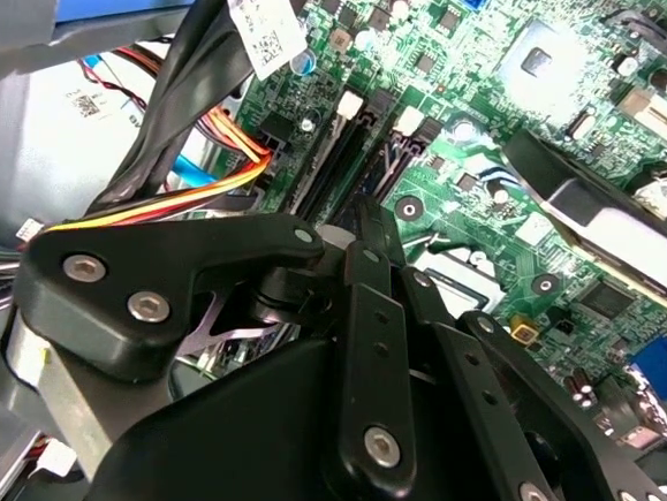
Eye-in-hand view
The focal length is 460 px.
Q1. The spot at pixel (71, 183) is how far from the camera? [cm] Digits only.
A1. 21.7

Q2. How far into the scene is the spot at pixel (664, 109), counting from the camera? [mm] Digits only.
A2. 154

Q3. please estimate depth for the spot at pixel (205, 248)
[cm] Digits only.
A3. 9.5

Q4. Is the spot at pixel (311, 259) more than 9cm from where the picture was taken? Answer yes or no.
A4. Yes

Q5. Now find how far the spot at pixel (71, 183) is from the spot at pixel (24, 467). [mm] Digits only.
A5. 131

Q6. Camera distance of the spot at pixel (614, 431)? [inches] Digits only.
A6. 8.8

